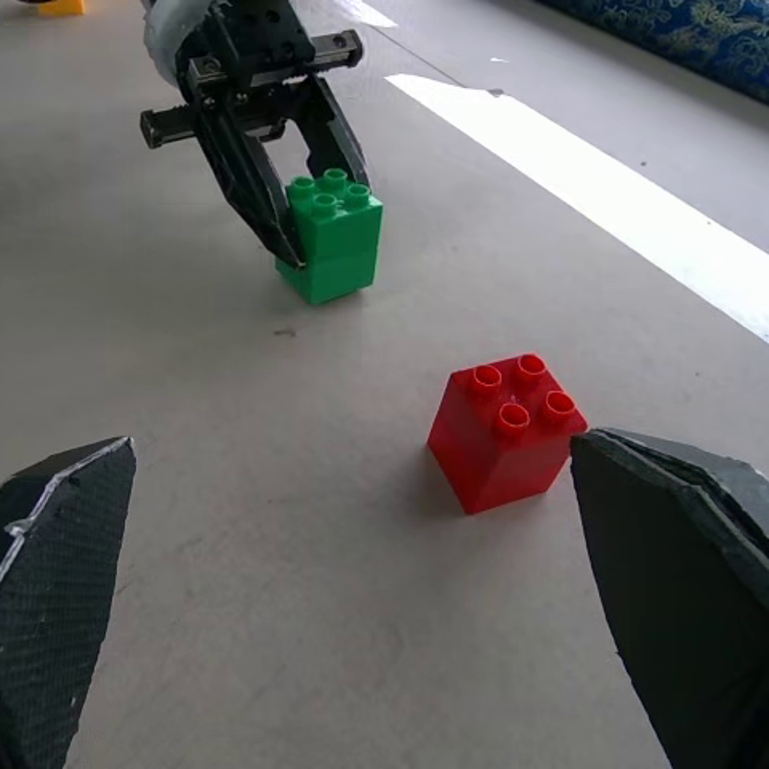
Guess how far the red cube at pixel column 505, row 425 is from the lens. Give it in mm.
176 millimetres.
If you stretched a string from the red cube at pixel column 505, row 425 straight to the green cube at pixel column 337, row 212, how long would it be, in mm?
108 millimetres.
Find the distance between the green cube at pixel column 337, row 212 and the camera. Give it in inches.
9.4 inches.
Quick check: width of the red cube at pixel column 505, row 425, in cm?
4.5 centimetres.
